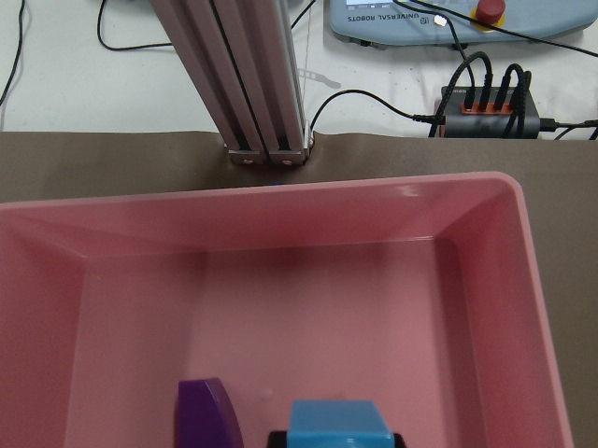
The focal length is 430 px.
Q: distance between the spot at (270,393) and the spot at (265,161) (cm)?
Roughly 18.3 cm.
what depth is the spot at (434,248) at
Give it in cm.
Roughly 33.5 cm.
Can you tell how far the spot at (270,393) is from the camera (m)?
Roughly 0.314 m.
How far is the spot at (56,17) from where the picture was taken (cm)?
Roughly 59.7 cm.
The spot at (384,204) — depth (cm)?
Roughly 27.6 cm.
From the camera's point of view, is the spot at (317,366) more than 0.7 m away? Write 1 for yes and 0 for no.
0
